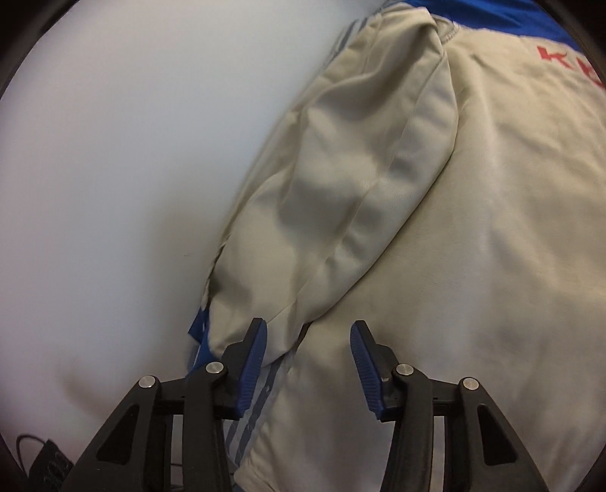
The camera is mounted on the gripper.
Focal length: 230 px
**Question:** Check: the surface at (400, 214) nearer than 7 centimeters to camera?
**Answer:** no

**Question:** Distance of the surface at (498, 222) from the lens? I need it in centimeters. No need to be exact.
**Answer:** 7

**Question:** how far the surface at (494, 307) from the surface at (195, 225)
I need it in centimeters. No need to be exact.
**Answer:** 29

